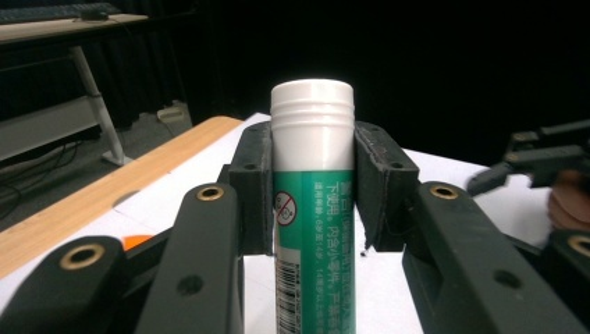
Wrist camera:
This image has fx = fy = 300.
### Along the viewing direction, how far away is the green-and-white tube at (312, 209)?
87 millimeters

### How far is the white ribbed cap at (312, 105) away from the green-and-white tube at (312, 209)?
30 millimeters

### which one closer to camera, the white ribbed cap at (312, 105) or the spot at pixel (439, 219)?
The spot at pixel (439, 219)

